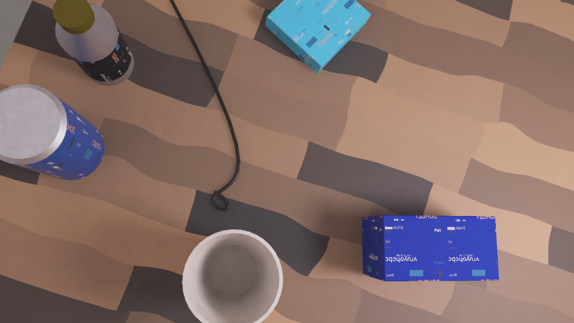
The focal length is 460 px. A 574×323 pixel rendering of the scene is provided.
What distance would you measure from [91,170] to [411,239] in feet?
1.072

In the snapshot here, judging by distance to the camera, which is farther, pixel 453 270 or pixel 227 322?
pixel 453 270

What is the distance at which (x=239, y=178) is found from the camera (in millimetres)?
504

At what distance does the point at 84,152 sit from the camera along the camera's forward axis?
43.0 centimetres

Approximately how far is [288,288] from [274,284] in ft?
0.317

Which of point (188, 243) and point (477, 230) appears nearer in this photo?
point (477, 230)

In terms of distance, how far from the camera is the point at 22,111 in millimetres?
370

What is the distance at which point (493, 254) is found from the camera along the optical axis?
44.8 cm

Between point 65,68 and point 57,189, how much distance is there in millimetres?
131

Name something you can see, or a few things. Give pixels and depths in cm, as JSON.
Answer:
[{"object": "bottle", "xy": [93, 41], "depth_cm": 41.0}, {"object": "box", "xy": [430, 248], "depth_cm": 44.2}, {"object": "can", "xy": [47, 134], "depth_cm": 36.9}]

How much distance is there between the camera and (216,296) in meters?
0.456

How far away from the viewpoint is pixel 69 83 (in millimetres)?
498

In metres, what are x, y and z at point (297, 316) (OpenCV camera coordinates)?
(0.011, 0.164, 0.490)

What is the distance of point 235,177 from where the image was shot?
500 mm

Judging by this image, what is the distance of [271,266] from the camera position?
16.30 inches

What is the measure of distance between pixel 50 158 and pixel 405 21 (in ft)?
1.354

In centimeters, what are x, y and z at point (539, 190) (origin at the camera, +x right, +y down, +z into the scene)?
(29.5, 3.3, 54.3)

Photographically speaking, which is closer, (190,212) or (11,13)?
(190,212)
